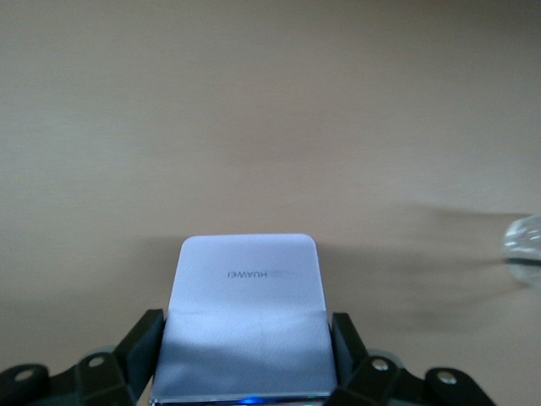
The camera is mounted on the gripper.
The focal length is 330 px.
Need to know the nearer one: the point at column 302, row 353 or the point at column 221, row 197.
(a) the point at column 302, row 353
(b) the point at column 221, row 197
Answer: (a)
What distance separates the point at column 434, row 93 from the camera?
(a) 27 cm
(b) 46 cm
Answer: (a)
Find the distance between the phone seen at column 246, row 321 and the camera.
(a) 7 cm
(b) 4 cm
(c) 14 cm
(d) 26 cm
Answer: (c)
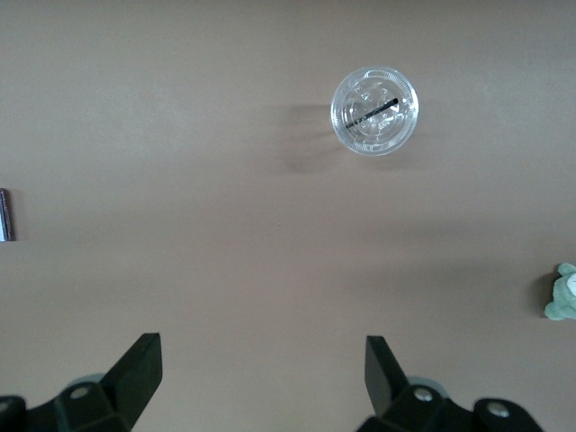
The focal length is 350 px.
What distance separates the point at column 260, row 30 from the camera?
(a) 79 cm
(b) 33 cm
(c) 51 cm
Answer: (c)
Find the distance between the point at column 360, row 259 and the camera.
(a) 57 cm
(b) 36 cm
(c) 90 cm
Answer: (a)
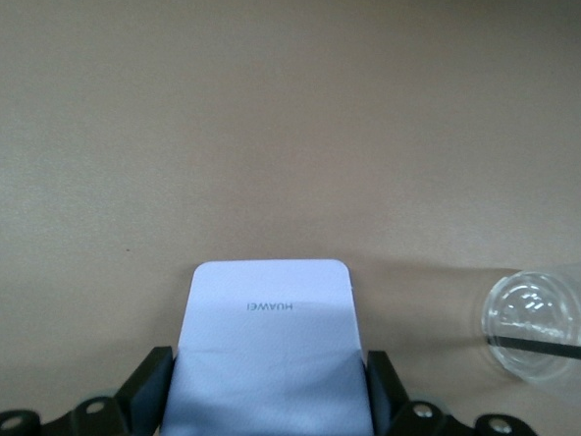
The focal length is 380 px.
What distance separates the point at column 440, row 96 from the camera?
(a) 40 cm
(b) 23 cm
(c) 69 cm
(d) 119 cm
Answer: (b)
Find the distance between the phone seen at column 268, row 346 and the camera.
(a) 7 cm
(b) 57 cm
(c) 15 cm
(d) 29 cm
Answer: (c)
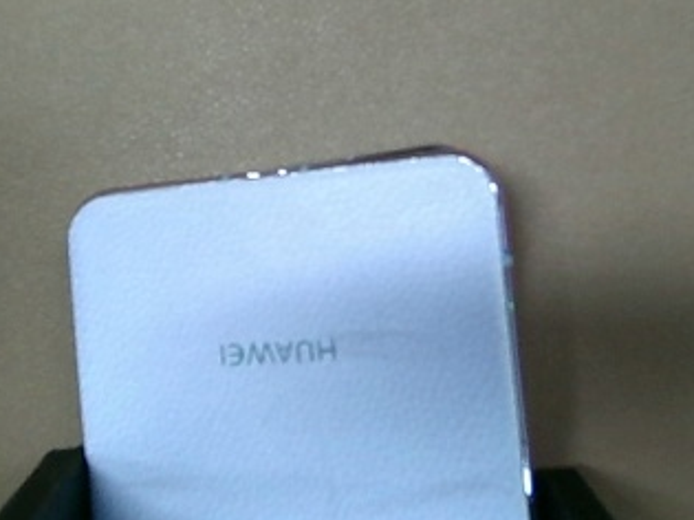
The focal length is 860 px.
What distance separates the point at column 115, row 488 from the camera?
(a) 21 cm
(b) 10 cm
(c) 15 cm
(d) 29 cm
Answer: (c)
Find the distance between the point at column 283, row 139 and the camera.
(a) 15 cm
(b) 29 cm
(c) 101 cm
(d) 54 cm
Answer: (a)
